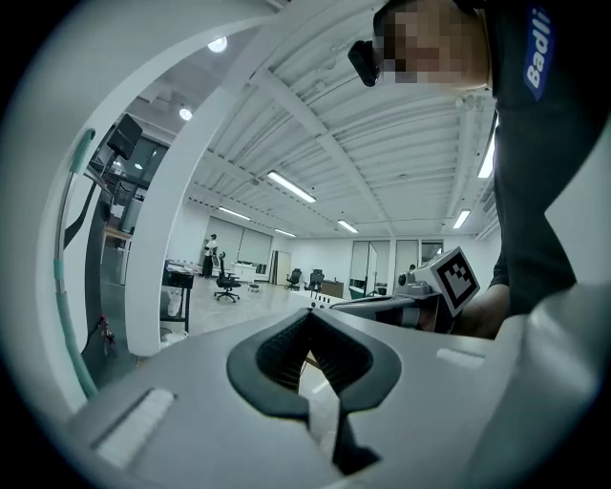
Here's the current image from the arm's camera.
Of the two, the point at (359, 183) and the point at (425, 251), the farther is the point at (425, 251).
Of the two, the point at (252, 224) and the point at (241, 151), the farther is the point at (252, 224).
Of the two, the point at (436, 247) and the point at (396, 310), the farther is the point at (436, 247).
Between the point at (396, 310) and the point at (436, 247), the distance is 562 cm.
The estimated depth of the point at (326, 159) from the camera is 222 cm.
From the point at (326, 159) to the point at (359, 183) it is 73 cm.
